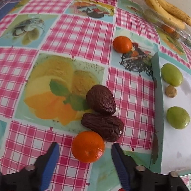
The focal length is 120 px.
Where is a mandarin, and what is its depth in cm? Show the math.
Position in the image: (88, 146)
Endpoints: (77, 159), (98, 134)
Size in the image = √((98 − 77)² + (159 − 134)²) = 33 px
Real size ≈ 3.8 cm
Depth = focal length × real size ÷ size in the image = 120 × 3.8 ÷ 33 = 13.8 cm
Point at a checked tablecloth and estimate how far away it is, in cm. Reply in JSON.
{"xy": [7, 69], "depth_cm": 16.6}
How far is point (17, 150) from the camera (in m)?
0.14
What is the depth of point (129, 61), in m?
0.20
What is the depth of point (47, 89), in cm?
16.8
